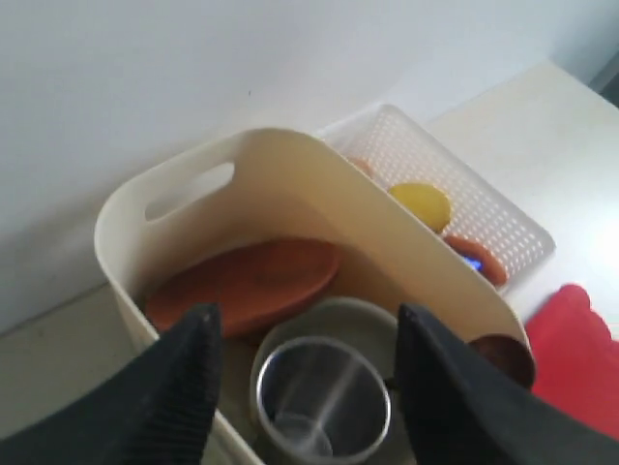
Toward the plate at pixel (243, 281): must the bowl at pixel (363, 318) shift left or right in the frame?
left
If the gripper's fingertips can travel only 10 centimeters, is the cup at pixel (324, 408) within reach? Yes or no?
No.
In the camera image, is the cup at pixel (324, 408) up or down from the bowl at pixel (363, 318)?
down
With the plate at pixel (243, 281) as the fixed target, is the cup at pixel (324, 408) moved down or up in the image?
up
